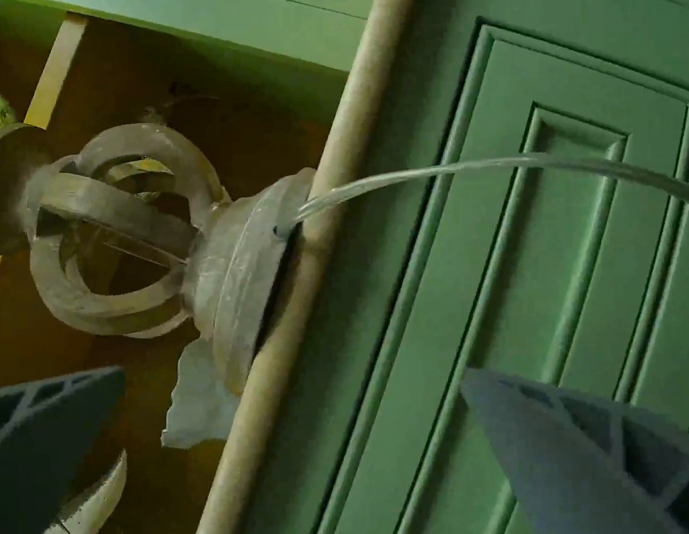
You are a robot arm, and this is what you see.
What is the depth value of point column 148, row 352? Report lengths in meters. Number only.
0.683

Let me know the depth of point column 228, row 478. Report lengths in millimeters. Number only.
247

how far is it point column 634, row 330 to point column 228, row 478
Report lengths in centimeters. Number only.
22.6

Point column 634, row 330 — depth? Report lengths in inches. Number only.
10.7

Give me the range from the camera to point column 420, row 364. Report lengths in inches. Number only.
10.7

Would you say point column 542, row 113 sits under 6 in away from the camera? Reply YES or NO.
NO

